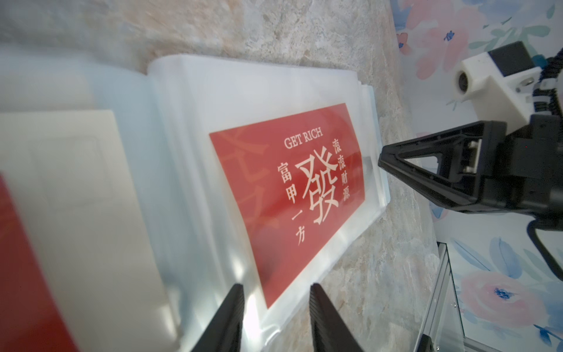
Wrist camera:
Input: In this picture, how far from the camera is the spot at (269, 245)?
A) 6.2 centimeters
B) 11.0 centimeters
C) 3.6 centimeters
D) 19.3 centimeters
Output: B) 11.0 centimeters
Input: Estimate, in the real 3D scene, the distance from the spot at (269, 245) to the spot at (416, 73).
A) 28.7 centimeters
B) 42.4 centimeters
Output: B) 42.4 centimeters
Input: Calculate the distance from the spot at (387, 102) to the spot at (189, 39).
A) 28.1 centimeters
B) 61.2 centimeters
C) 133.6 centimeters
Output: A) 28.1 centimeters
